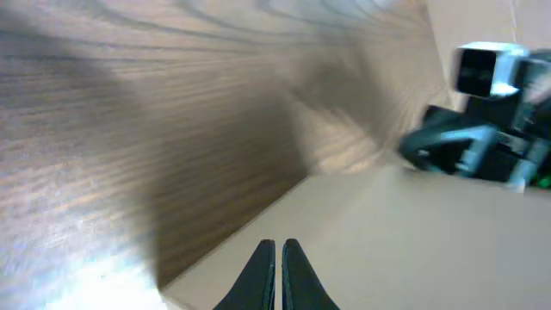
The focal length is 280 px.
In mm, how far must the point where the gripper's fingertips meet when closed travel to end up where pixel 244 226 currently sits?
178

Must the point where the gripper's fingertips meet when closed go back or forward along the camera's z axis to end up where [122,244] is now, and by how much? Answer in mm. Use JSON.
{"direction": "forward", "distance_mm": 102}

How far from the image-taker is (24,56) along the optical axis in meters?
0.182

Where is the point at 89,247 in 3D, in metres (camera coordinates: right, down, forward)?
(-0.125, 0.062, 0.184)

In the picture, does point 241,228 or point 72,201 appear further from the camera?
point 241,228

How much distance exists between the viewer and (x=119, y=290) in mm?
189

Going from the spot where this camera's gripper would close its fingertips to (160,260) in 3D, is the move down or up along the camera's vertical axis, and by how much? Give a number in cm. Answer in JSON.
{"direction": "down", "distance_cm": 4.7}

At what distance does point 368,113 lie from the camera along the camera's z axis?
49.0 cm

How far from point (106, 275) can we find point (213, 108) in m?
0.164

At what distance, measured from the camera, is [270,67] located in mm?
352

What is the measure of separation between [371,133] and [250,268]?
448 millimetres

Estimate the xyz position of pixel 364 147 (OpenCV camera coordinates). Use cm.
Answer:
(14.3, -1.1, 45.7)

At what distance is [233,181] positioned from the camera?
275 millimetres

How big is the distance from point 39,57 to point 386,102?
524mm

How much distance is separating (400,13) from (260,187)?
67.5cm

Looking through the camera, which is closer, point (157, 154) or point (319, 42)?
point (157, 154)

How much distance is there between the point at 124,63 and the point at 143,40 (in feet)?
0.104

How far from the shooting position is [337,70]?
453 millimetres

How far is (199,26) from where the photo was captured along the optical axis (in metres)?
0.291

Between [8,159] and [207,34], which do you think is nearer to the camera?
[8,159]

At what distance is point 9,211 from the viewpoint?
163mm

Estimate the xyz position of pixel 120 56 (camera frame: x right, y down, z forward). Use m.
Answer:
(-0.128, -0.080, 0.227)

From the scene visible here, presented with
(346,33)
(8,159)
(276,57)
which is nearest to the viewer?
(8,159)

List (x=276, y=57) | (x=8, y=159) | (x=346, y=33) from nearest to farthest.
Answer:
(x=8, y=159) → (x=276, y=57) → (x=346, y=33)

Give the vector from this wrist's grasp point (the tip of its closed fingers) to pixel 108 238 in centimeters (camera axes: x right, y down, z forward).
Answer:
(-11.6, 2.5, 9.7)

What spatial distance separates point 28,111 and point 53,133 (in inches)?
0.73

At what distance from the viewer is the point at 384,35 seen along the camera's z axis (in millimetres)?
616
